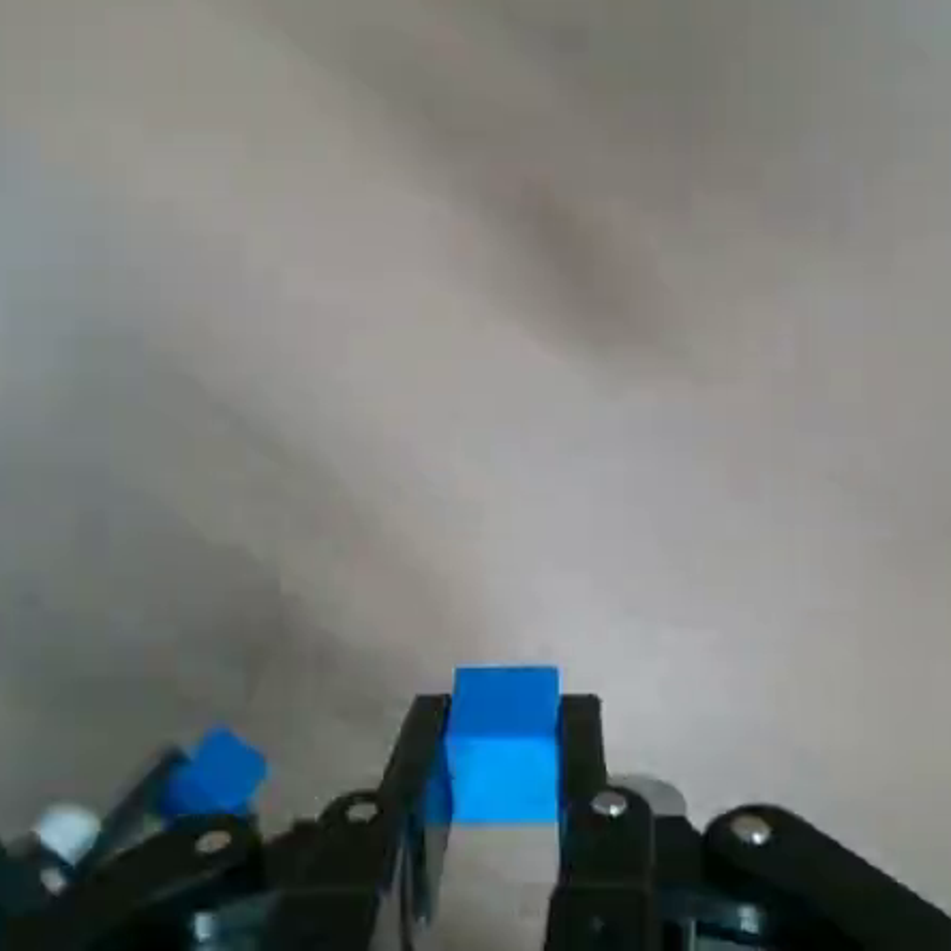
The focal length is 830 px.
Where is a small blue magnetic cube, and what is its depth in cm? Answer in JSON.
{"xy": [223, 770], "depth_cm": 23.2}
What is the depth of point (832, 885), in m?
0.09
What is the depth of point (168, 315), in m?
0.24
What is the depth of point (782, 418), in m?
0.24
